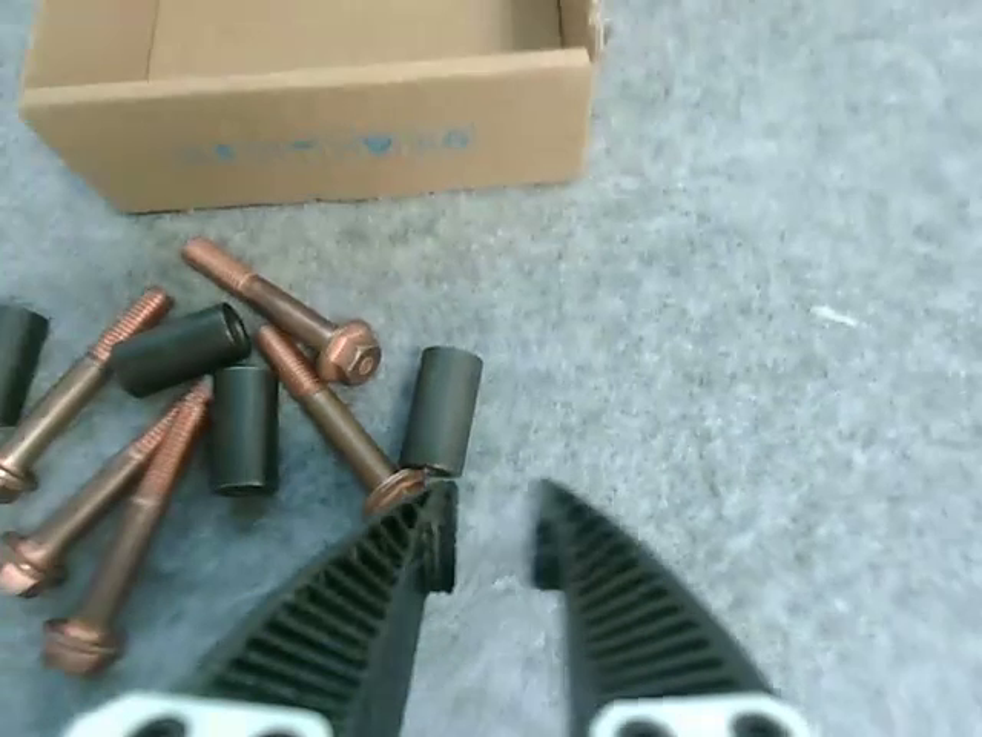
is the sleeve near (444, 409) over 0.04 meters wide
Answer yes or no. no
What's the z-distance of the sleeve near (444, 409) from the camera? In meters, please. Maybe 0.187 meters.
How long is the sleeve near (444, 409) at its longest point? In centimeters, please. Looks like 3.4 centimeters.
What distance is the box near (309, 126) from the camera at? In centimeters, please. Roughly 18.9 centimeters from the viewpoint.
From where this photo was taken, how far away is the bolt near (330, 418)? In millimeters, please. The camera is 194 millimeters from the bolt near (330, 418).
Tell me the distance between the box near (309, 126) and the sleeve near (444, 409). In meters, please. Somewhere around 0.085 meters.
